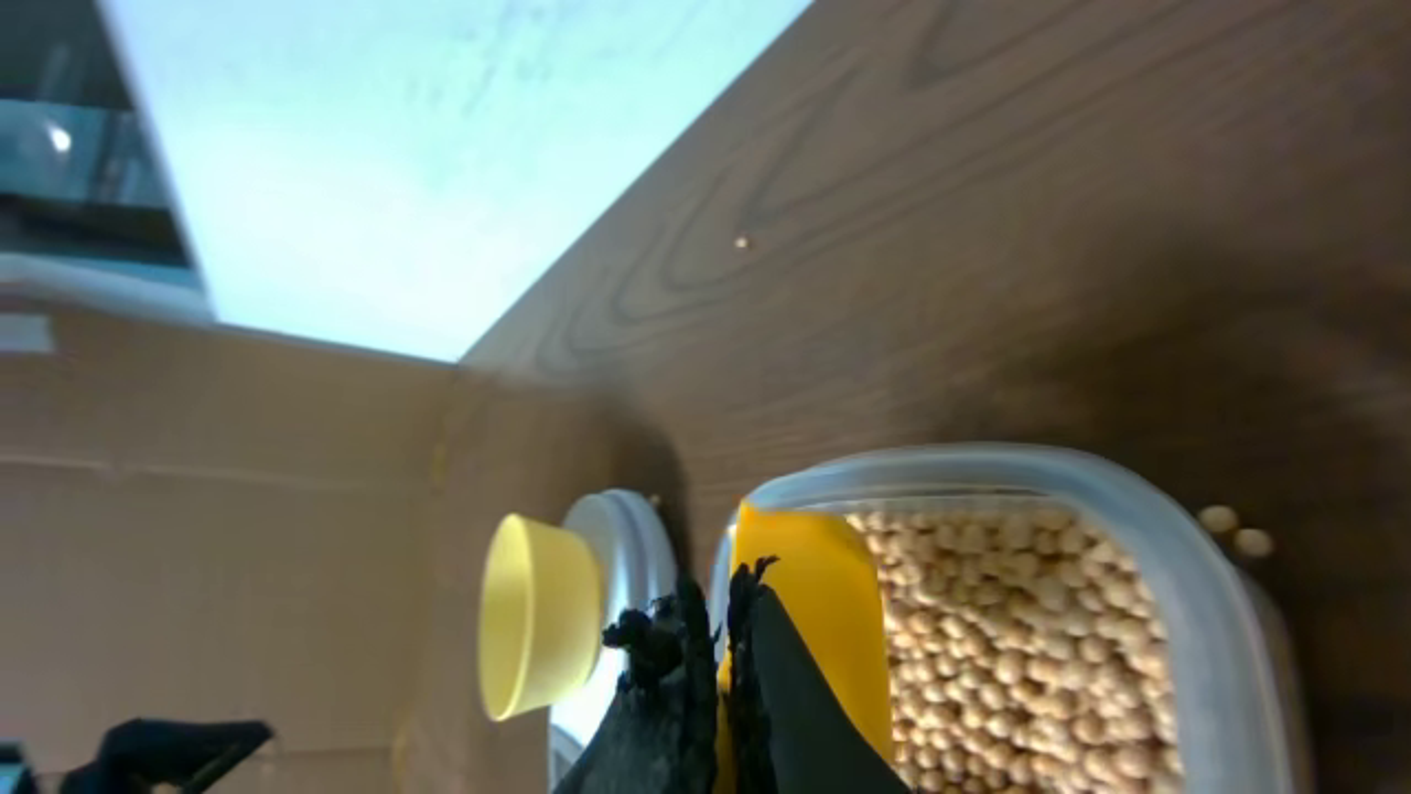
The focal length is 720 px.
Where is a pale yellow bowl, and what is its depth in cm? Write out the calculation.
Pixel: (541, 592)
Edges: (535, 709), (547, 526)
Size in the image = √((547 − 535)² + (709 − 526)²) = 183 px
Actual size ≈ 10.0 cm
Distance from the camera = focal length × actual size ÷ size in the image = 720 × 10.0 ÷ 183 = 39.3 cm
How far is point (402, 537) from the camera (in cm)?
113.2
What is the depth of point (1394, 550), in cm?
15.3
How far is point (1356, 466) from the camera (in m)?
0.160
